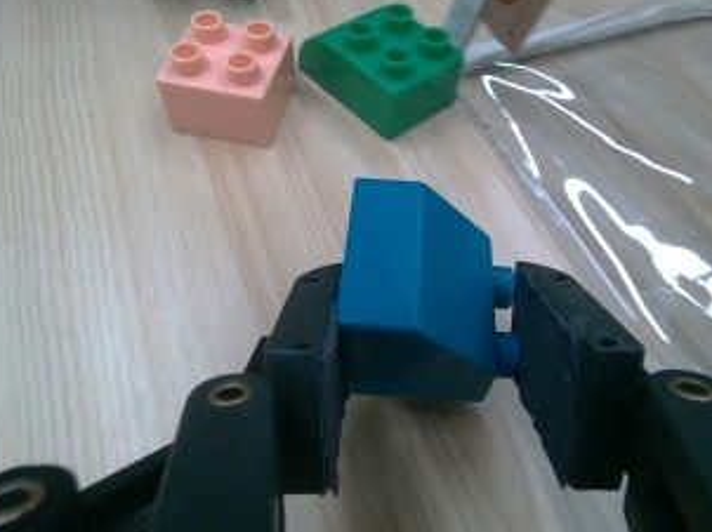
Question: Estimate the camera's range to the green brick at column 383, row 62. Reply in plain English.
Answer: 15.0 cm.

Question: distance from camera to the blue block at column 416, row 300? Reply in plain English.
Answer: It's about 7.8 cm away.

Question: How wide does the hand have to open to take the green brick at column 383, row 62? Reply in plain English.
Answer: Approximately 3.9 cm.

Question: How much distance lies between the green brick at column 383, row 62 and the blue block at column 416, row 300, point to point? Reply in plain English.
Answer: Somewhere around 9.7 cm.

